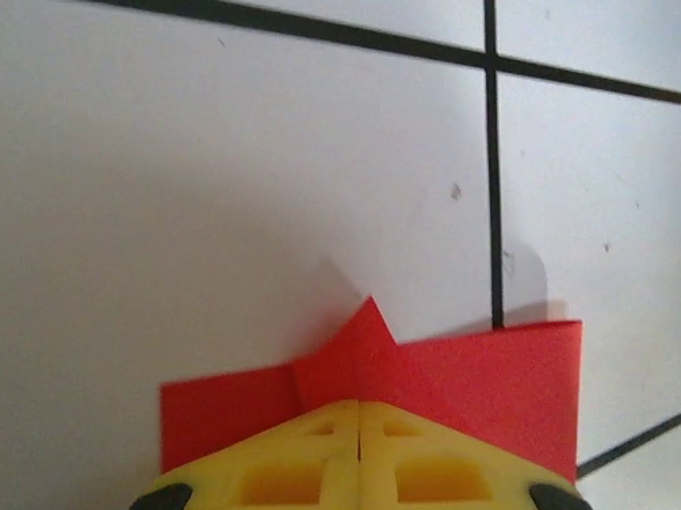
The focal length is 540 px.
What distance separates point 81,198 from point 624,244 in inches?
5.31

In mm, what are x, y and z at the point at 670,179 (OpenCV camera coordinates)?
(100, -23, 158)

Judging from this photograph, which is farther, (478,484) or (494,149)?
(494,149)

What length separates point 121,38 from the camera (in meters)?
0.072

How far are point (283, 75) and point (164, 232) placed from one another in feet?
0.105

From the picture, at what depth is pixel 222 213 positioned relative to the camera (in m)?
0.082

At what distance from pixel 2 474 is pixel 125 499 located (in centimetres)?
1.6

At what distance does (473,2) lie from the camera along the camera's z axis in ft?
0.358

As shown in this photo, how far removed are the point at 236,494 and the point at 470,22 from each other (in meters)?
0.097

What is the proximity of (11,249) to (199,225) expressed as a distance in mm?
24

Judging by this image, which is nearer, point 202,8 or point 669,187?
point 202,8

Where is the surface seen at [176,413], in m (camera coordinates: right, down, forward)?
(-0.024, 0.023, 0.080)

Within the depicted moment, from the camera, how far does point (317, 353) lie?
0.301 ft

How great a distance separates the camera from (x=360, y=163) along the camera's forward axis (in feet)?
0.313

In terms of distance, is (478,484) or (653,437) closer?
(478,484)

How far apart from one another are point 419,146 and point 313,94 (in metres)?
0.025

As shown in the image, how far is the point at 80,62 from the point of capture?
7.0 centimetres

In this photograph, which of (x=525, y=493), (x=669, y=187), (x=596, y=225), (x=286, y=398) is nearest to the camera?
(x=525, y=493)

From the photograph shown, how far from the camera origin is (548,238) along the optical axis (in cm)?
12.6

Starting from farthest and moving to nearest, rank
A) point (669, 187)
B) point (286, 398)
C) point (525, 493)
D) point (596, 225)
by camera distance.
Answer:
1. point (669, 187)
2. point (596, 225)
3. point (286, 398)
4. point (525, 493)

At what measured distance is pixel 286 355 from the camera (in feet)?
0.293

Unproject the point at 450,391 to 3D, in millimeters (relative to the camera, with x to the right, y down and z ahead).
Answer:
(22, 27, 108)

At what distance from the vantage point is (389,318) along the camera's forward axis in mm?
101
